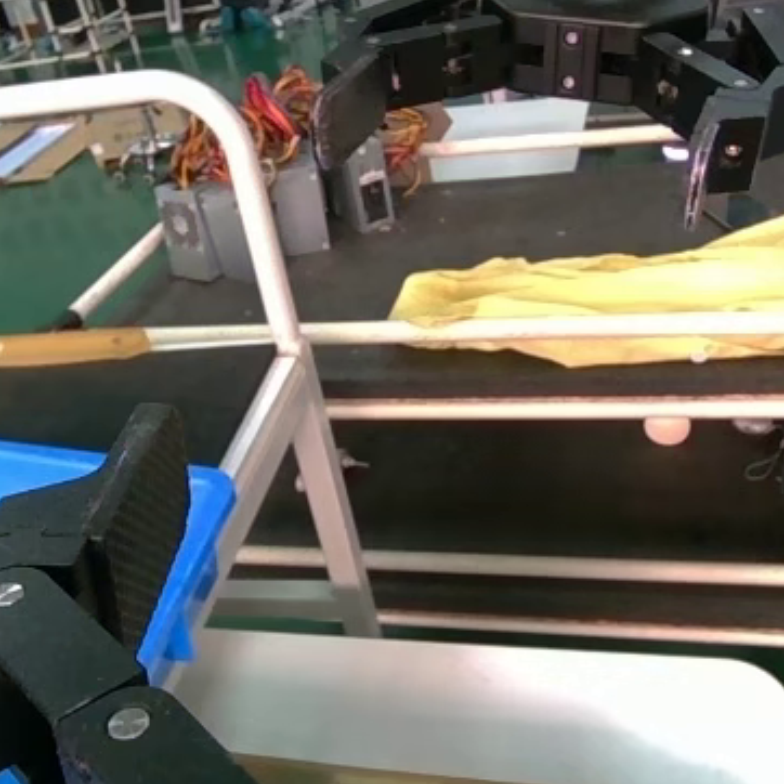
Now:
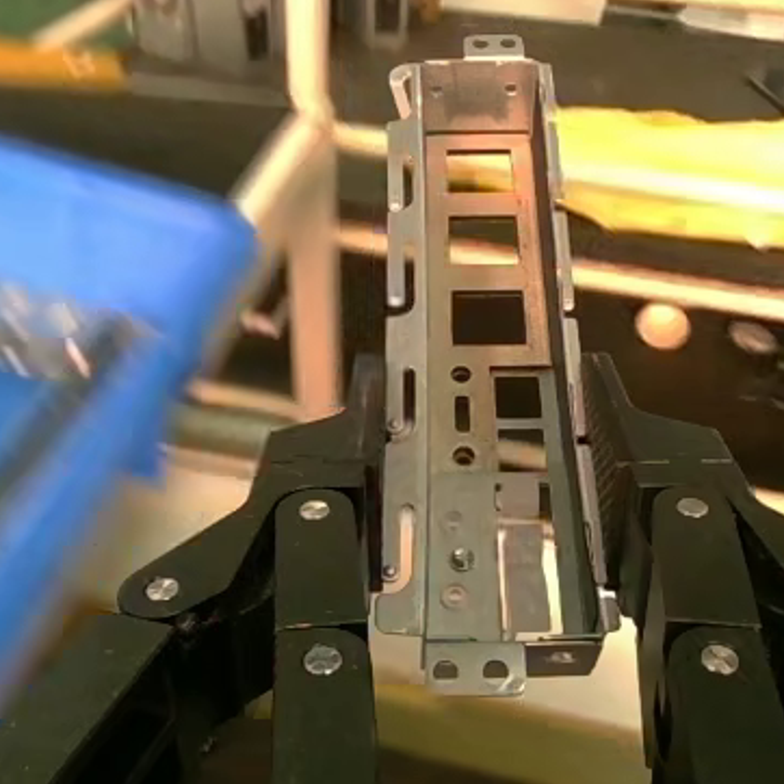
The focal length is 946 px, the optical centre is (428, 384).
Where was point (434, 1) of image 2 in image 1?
[419, 178]
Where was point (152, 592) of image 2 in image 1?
on the gripper
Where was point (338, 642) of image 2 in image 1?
on the gripper
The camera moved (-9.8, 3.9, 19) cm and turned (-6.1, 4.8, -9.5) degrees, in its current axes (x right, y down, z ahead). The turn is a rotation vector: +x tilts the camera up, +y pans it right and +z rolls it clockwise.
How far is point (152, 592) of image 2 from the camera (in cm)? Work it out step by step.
Match in image 1: it moves with the camera, so can't triangulate
Depth by eye ≈ 10.6 cm
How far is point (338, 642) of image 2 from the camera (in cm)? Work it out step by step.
Match in image 1: it moves with the camera, so can't triangulate
Depth by eye ≈ 9.6 cm
